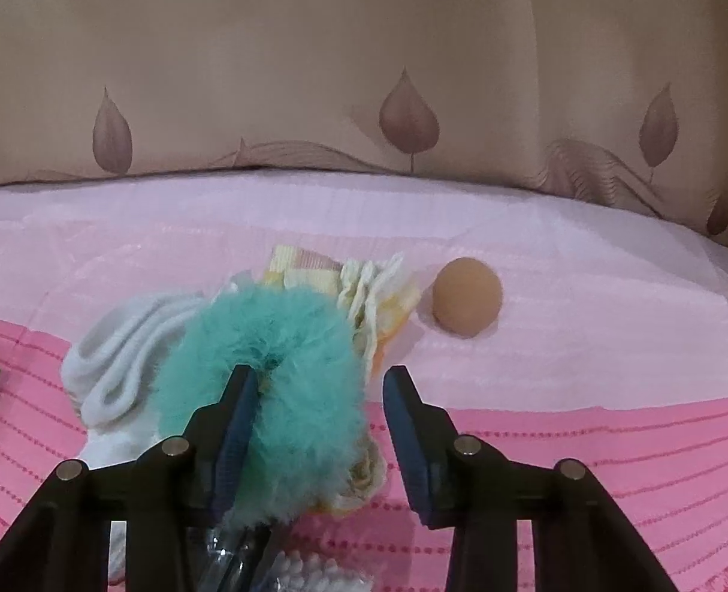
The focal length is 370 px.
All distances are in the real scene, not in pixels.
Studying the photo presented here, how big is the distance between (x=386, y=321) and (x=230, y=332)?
7.7 centimetres

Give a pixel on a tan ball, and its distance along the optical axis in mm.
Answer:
(467, 306), 201 mm

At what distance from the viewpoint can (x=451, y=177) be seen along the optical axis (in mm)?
314

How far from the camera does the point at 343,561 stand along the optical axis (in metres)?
0.134

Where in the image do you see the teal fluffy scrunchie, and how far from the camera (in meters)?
[274, 384], 0.107 meters

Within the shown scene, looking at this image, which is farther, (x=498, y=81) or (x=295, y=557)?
(x=498, y=81)

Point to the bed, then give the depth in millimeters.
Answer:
(592, 354), 210 millimeters

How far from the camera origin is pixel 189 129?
28.4cm

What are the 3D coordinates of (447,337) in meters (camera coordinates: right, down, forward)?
(0.050, 0.025, 0.216)

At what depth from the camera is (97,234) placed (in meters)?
0.267

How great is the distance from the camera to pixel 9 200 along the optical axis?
30.9cm

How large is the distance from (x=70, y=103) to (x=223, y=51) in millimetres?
185

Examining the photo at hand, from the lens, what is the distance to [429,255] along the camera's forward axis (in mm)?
259

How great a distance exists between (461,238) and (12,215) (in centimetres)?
50.0

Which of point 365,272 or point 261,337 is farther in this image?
point 365,272

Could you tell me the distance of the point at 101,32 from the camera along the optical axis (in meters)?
0.204

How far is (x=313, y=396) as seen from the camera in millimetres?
103

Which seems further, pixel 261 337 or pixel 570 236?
pixel 570 236

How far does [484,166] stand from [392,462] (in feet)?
0.808

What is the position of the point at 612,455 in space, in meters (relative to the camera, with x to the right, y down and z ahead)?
(0.146, 0.092, 0.165)
